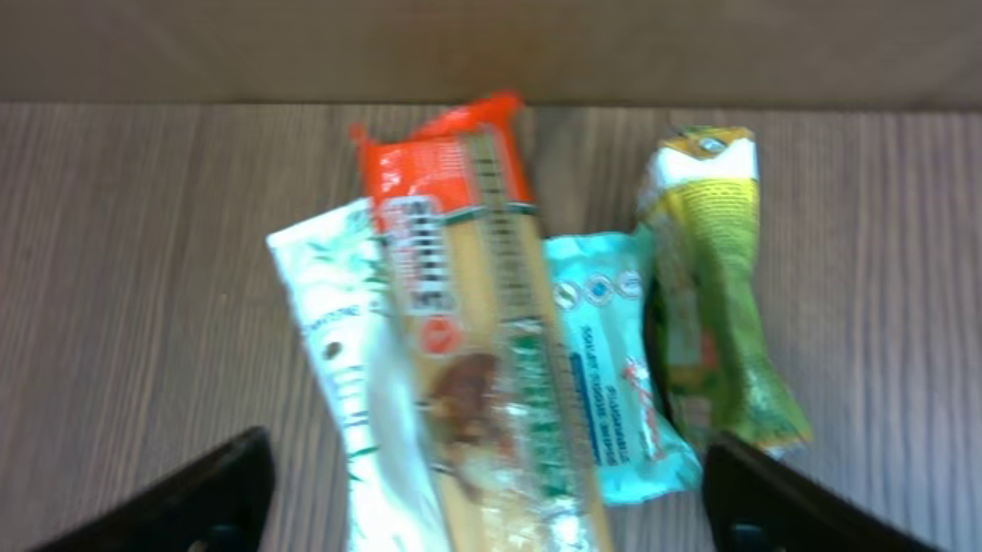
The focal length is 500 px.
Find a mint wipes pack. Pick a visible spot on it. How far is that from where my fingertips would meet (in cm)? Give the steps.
Where the fingertips would meet: pixel (485, 456), depth ≈ 9.5 cm
Mint wipes pack: pixel (646, 460), depth ≈ 23.0 cm
Forward = object depth − fingertip depth = 23.0 − 9.5 = 13.5 cm
Right of the fingertips ≈ 7.4 cm
Down from the fingertips ≈ 5.2 cm
Distance = √(forward² + right² + down²) = √(13.5² + 7.4² + 5.2²) = 16.2 cm
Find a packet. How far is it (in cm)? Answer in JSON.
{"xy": [728, 391], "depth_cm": 19.1}
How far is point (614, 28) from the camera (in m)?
0.215
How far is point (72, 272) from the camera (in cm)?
30.1
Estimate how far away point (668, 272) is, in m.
0.223
